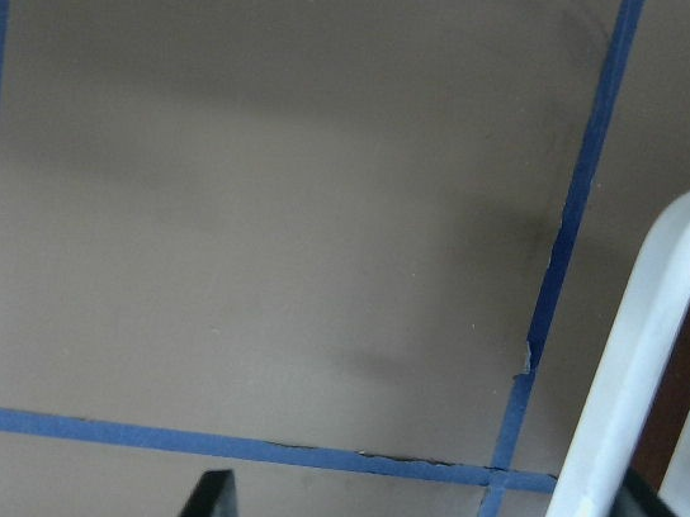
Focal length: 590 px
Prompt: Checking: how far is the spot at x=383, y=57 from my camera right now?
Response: approx. 23.2 centimetres

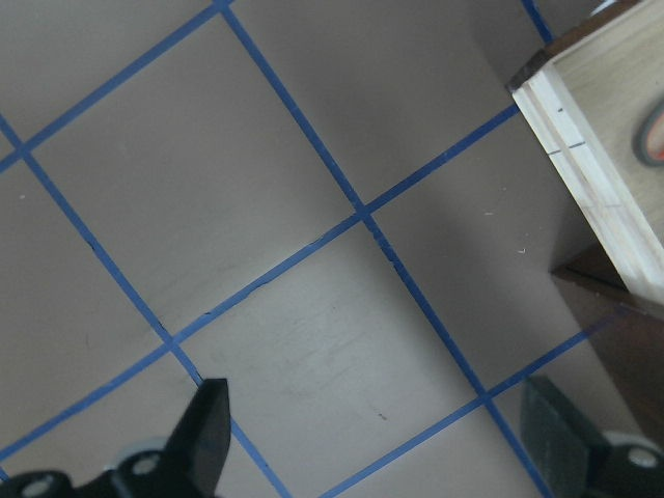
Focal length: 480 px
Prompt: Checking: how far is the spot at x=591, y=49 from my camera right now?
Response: approx. 35.4 centimetres

